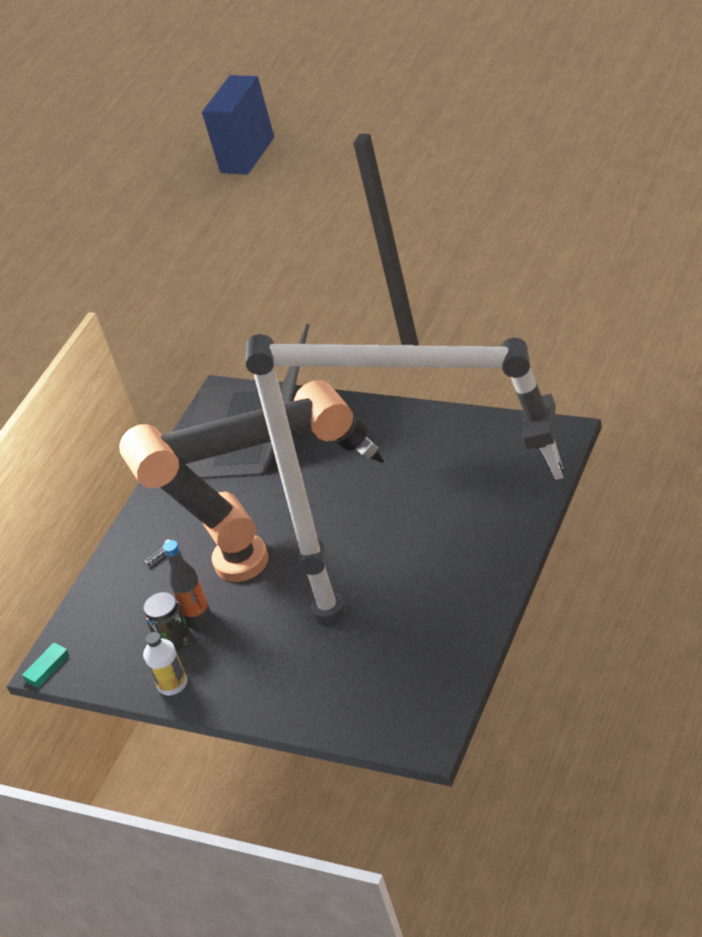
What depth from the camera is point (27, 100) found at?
7.623 m

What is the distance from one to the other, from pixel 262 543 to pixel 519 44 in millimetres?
3882

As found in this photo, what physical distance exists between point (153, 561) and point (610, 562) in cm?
156.3

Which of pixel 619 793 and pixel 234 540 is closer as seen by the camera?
pixel 234 540

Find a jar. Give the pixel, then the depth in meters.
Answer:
(167,619), 3.642 meters

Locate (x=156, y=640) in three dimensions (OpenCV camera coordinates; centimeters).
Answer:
(-39.8, 35.1, 353.7)

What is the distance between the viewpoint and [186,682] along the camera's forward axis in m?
3.630

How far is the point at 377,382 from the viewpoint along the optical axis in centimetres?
571.7

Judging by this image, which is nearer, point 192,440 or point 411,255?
point 192,440

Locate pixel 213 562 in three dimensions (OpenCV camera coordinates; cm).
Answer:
(-30.6, 20.8, 383.5)

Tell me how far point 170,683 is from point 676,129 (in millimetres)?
3668

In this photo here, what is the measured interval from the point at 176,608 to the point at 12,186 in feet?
12.768

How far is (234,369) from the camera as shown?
19.434 feet

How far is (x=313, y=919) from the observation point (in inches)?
126.10

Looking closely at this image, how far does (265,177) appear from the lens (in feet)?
22.207

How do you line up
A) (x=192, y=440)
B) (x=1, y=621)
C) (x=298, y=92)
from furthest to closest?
(x=298, y=92) → (x=1, y=621) → (x=192, y=440)

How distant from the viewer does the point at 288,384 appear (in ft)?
13.427

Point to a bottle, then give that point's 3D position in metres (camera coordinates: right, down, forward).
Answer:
(164, 664), at (-0.383, 0.404, 3.557)

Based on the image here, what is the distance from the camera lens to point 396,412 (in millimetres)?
4128
